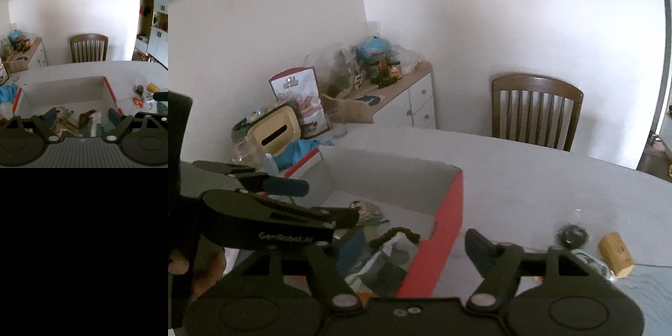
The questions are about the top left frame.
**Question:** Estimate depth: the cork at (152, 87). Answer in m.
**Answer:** 0.364 meters

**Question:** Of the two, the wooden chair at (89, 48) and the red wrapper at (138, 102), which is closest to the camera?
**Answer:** The red wrapper

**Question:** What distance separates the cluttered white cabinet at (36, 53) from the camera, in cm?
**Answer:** 75.1 centimeters

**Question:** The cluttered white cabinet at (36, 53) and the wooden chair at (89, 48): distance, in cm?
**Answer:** 60.9 centimeters

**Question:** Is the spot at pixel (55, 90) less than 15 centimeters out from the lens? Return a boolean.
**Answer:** False

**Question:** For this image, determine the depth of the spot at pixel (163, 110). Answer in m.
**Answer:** 0.301 meters

